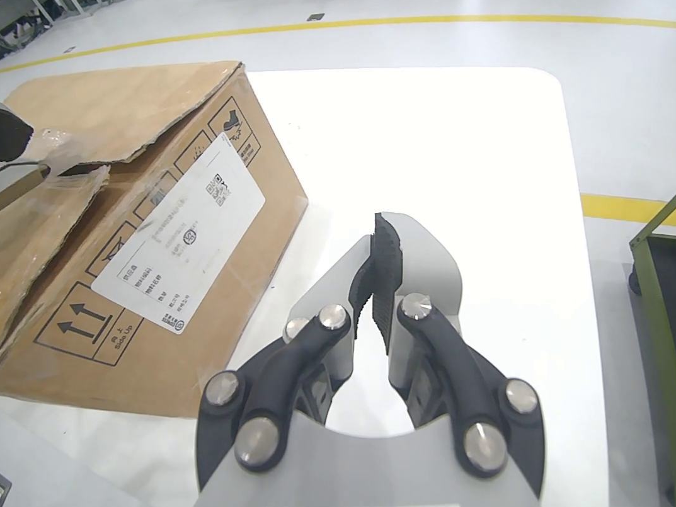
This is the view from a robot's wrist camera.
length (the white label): 0.127 m
